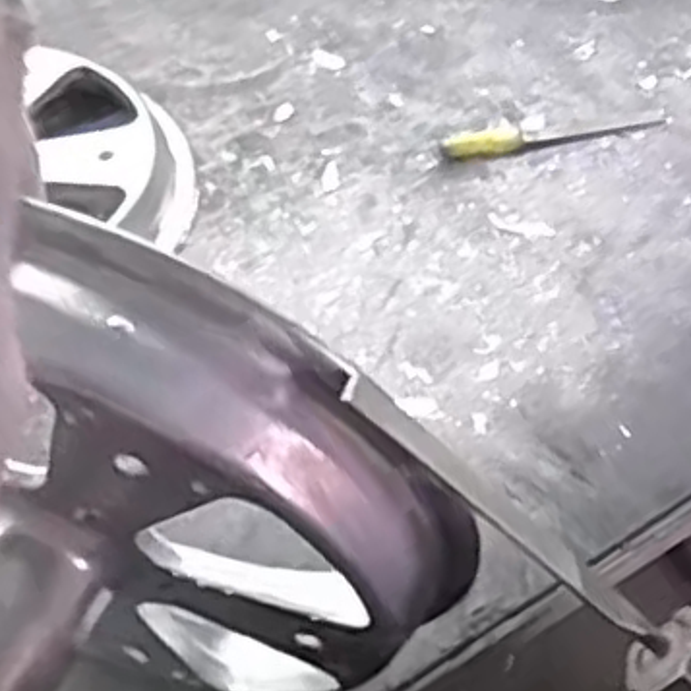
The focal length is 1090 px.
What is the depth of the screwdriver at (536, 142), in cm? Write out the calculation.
Edge pixels: (439, 151), (667, 119)
True size across the line of sight ≈ 12.4 cm
Size in the image = √((667 − 439)² + (151 − 119)²) = 230 px
Distance = focal length × true size ÷ size in the image = 1090 × 12.4 ÷ 230 = 58.8 cm
